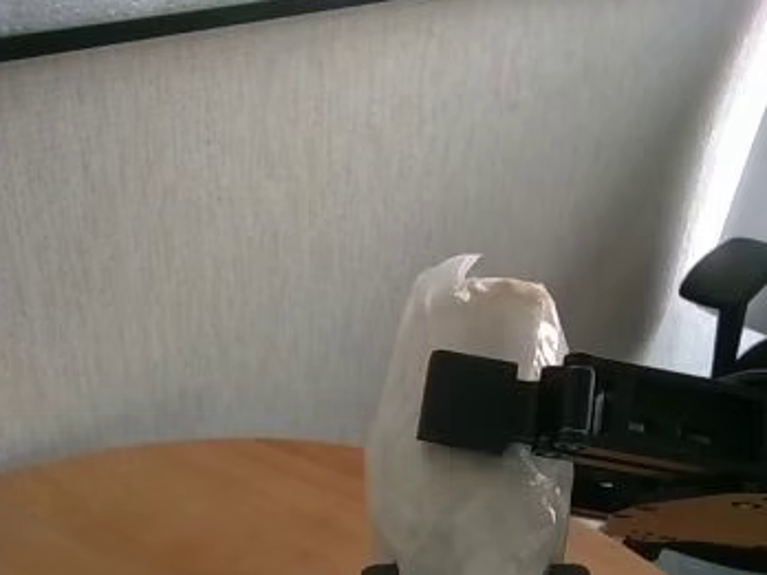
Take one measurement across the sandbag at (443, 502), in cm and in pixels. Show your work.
Physical span ≈ 3.9 cm
Endpoints: (369, 502), (567, 502)
Span in pixels = 567 − 369 = 198 px
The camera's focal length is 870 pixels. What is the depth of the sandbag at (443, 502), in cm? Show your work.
Distance = focal length × physical span ÷ span in pixels = 870 × 3.9 ÷ 198 = 17.1 cm
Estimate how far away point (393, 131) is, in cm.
68.8
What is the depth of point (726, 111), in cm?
123.7
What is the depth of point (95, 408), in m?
0.57
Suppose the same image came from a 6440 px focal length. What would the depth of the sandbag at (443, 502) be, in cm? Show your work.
Distance = focal length × physical span ÷ span in pixels = 6440 × 3.9 ÷ 198 = 126.8 cm
